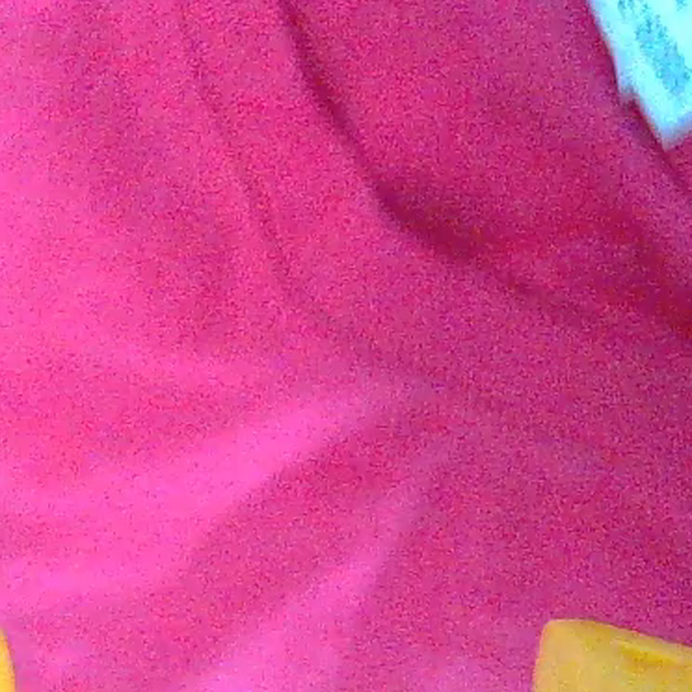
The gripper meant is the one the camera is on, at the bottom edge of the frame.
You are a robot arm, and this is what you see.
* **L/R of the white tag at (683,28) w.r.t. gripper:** Right.
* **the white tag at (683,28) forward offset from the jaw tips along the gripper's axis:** 4.2 centimeters.
